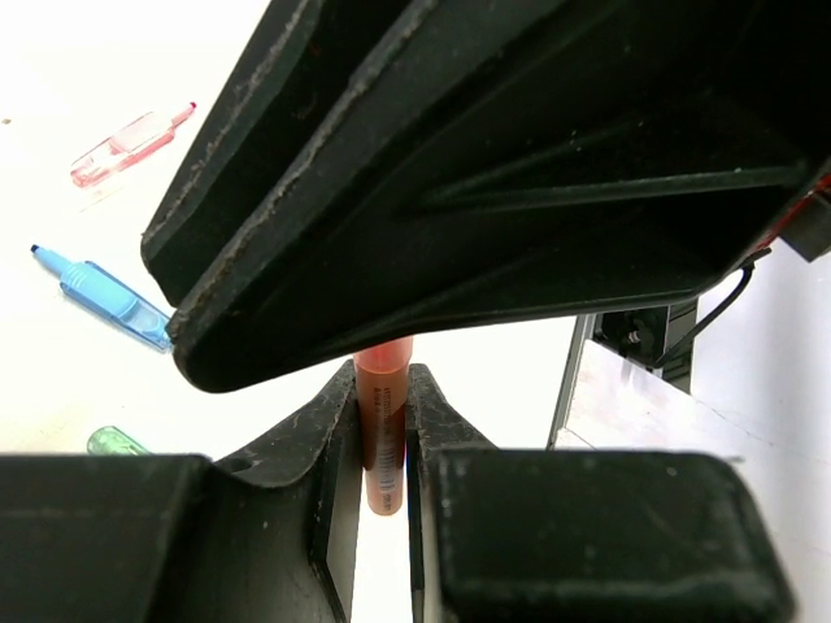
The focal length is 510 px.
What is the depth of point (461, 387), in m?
0.407
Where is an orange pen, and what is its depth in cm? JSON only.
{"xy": [382, 366], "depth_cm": 10.5}
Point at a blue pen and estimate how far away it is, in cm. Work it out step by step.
Position in the image: (87, 284)
Endpoints: (91, 311), (114, 277)
Span in the image = sqrt((114 - 91)^2 + (311 - 277)^2) = 41 px
Real span: about 2.6 cm
Distance = focal length * real span / span in the image = 510 * 2.6 / 41 = 32.3 cm
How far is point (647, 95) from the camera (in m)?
0.060
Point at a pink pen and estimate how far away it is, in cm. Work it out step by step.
Position in the image: (151, 130)
Endpoints: (75, 181), (195, 104)
Span in the image = sqrt((195 - 75)^2 + (181 - 104)^2) = 143 px
Real span: about 11.6 cm
Distance = focal length * real span / span in the image = 510 * 11.6 / 143 = 41.4 cm
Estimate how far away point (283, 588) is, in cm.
6.2
